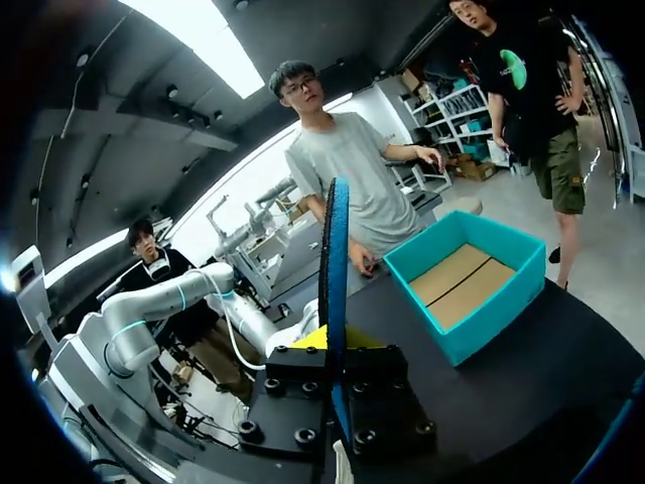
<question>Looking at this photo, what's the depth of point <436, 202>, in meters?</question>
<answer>Point <436, 202> sits about 1.197m away.</answer>
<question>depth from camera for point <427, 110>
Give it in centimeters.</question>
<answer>Approximately 361.9cm.</answer>
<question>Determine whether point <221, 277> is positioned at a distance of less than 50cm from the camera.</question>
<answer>No.</answer>
